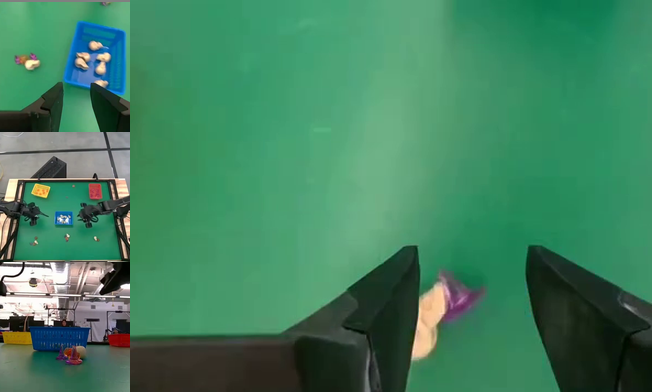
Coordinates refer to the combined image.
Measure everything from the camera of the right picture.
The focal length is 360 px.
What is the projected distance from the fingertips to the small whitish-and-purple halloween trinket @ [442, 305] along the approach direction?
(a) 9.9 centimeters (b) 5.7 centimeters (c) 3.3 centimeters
(c)
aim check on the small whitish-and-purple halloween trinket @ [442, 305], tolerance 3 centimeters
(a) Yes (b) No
(b)
